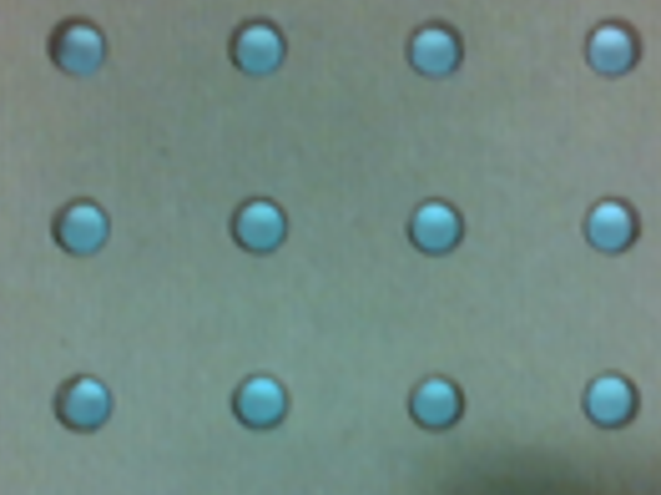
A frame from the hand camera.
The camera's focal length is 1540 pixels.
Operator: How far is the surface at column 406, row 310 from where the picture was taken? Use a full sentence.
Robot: The surface at column 406, row 310 lies at roughly 22.1 cm from the camera.
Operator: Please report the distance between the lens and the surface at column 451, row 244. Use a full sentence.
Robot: The surface at column 451, row 244 is at a depth of 22.3 cm.
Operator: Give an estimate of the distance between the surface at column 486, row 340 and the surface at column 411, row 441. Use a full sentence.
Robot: The real-world distance between the surface at column 486, row 340 and the surface at column 411, row 441 is approximately 1.8 cm.
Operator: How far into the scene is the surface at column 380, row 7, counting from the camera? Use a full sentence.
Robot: Relative to the camera, the surface at column 380, row 7 sits at a depth of 22.3 cm.
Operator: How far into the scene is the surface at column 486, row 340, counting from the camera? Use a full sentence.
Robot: In this image, the depth of the surface at column 486, row 340 is roughly 22.2 cm.
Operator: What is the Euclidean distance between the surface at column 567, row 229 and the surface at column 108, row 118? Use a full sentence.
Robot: The segment joining the surface at column 567, row 229 and the surface at column 108, row 118 has a length of 6.7 cm.
